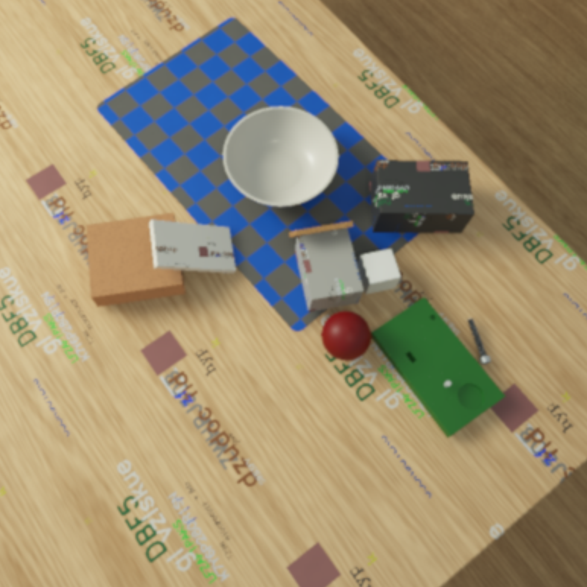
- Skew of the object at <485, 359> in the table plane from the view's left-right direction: 76°
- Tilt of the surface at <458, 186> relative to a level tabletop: 0°
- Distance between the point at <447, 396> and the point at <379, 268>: 16.2 centimeters
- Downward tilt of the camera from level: 70°
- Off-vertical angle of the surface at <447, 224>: 0°
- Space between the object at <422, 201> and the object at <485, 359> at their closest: 11.2 centimeters
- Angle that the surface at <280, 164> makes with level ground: 0°
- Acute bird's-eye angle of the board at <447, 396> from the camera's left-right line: 55°
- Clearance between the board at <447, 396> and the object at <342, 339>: 0.7 centimeters
